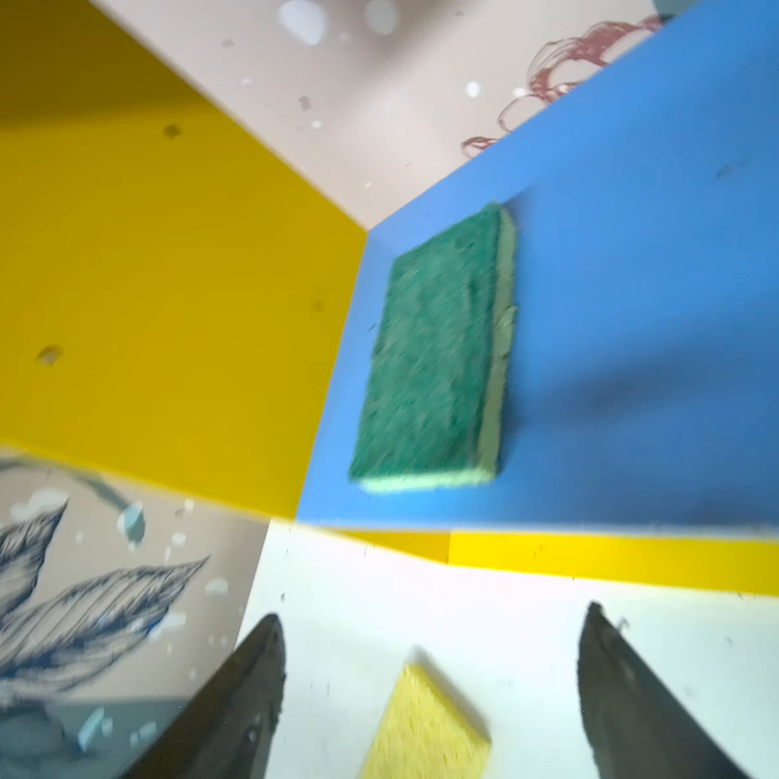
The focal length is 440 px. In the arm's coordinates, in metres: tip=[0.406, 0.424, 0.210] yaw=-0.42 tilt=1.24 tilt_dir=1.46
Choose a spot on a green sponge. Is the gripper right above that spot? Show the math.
Green sponge: pixel (427, 442)
Spot straight below the gripper: (693, 691)
Error right in the image ~ -0.026 m
Error up in the image ~ 0.067 m
Image right, in the arm's axes = (cos(yaw), sin(yaw)) = (cos(-0.42), sin(-0.42)) = (0.913, -0.408)
Image up, in the arm's axes = (-sin(yaw), cos(yaw)) = (0.408, 0.913)
Move = error right * image right + error up * image up = -0.026 * (0.913, -0.408) + 0.067 * (0.408, 0.913) = (0.004, 0.072) m
New position = tip + move = (0.406, 0.424) + (0.004, 0.072) = (0.410, 0.496) m
Length of the move = sqrt(0.004**2 + 0.072**2) = 0.072 m
Lined up (within 0.02 m)? 0.072 >= 0.02, so no
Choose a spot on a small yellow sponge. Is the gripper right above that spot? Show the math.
Small yellow sponge: pixel (427, 744)
Spot straight below the gripper: (693, 691)
Error right in the image ~ -0.162 m
Error up in the image ~ -0.018 m
Image right, in the arm's axes = (cos(yaw), sin(yaw)) = (cos(-0.42), sin(-0.42)) = (0.913, -0.408)
Image up, in the arm's axes = (-sin(yaw), cos(yaw)) = (0.408, 0.913)
Move = error right * image right + error up * image up = -0.162 * (0.913, -0.408) + (-0.018) * (0.408, 0.913) = (-0.155, 0.050) m
New position = tip + move = (0.406, 0.424) + (-0.155, 0.050) = (0.251, 0.474) m
Length of the move = sqrt((-0.155)**2 + 0.050**2) = 0.163 m
Lined up (within 0.02 m)? 0.163 >= 0.02, so no
